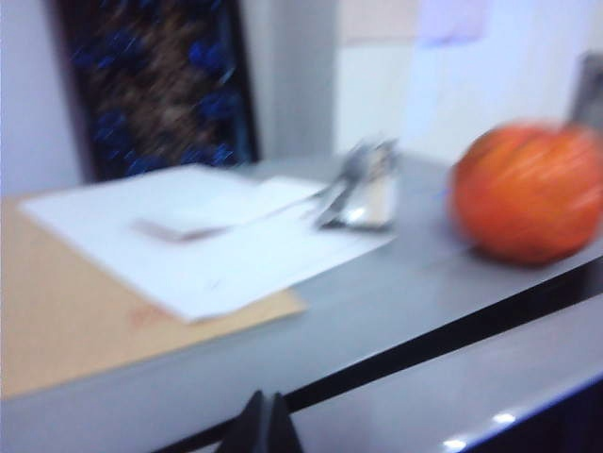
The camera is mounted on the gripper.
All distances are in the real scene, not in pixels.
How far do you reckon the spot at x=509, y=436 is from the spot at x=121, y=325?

14.1 cm

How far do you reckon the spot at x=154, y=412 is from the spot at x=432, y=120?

65.7 cm

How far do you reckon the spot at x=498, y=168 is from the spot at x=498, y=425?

12.1 cm

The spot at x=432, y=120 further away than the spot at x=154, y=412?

yes

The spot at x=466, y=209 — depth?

22.1 cm

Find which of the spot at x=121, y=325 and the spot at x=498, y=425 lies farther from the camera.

the spot at x=121, y=325

